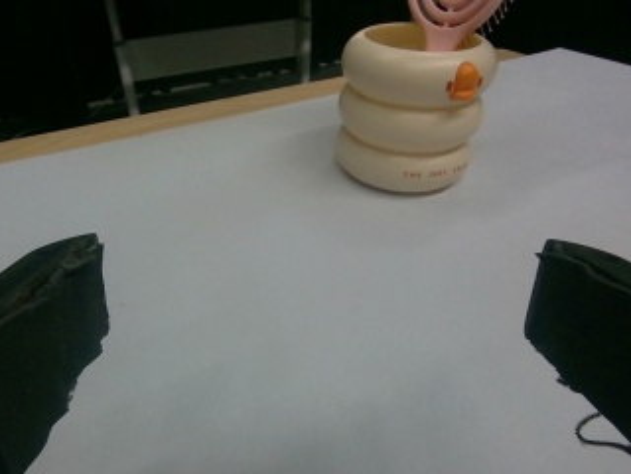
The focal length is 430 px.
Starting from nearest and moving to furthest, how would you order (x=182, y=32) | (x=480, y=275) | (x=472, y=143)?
(x=480, y=275) → (x=472, y=143) → (x=182, y=32)

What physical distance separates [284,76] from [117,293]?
1975 millimetres

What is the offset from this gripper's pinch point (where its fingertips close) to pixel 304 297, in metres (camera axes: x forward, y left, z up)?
(0.124, 0.006, -0.026)

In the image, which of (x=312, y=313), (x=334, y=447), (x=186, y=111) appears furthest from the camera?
(x=186, y=111)

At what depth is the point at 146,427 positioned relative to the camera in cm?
17.4

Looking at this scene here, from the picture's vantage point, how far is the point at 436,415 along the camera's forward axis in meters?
0.188

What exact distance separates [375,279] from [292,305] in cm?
5.2

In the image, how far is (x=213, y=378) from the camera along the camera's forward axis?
7.67 inches

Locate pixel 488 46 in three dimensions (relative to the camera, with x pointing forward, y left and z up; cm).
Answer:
(28.9, -11.2, 12.4)

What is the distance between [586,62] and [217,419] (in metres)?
0.640

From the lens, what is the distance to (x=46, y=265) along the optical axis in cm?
6.8

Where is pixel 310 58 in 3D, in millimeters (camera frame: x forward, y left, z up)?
(1925, 27, 801)

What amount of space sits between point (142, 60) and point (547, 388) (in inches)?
68.63

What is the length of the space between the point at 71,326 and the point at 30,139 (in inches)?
17.36

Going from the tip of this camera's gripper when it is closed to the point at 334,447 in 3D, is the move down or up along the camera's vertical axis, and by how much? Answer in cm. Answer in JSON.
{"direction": "down", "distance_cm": 7.8}

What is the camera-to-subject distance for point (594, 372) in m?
0.078

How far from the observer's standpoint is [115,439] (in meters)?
0.169

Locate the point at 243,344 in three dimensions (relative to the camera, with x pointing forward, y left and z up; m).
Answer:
(0.210, 0.036, -0.053)

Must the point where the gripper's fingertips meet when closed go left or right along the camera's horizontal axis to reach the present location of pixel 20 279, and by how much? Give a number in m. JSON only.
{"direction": "left", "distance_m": 0.045}

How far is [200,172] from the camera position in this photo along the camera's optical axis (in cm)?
33.8

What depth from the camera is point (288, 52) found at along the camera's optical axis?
192.5cm

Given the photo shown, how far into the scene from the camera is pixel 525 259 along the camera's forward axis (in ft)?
0.895

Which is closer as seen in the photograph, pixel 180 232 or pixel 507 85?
pixel 180 232

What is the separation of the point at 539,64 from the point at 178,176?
498mm

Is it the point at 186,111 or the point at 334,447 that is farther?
the point at 186,111

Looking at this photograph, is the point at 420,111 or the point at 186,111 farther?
the point at 186,111

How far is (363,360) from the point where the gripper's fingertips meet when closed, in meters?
0.110
